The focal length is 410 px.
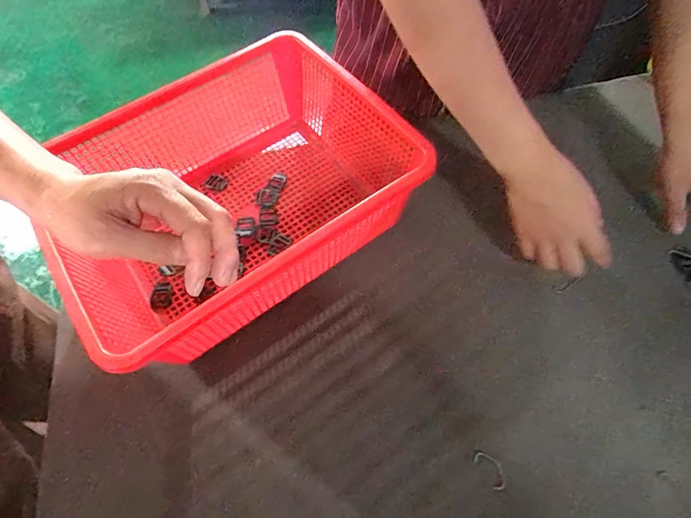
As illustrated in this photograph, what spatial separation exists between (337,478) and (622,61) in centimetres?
66.9

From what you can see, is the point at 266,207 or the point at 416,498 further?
the point at 266,207

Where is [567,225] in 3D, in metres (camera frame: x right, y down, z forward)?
(0.212, -0.032, 0.391)

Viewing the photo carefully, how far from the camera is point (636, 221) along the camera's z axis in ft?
1.60

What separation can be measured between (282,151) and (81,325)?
1.072 ft

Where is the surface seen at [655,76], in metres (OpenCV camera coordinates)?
(0.468, -0.276, 0.619)

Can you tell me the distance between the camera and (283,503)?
373 millimetres

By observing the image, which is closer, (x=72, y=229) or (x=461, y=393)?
(x=72, y=229)

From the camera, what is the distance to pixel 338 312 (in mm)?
447

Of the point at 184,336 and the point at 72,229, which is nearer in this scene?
the point at 72,229

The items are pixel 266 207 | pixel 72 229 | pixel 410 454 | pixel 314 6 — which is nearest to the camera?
pixel 72 229

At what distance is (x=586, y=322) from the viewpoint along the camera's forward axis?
16.63 inches

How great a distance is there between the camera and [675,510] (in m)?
0.35

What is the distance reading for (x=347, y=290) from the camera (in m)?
0.46

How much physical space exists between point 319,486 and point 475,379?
180mm

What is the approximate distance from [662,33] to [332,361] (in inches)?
23.88

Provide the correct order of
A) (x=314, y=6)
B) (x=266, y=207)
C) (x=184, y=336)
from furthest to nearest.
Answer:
1. (x=314, y=6)
2. (x=266, y=207)
3. (x=184, y=336)

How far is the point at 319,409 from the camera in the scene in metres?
0.41

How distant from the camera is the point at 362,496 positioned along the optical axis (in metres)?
0.37

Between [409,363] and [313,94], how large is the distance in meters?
0.34

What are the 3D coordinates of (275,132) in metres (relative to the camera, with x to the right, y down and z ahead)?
(-0.101, -0.183, 0.593)

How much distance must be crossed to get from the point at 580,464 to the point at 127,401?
1.408 ft

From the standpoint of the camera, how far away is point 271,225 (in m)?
0.49
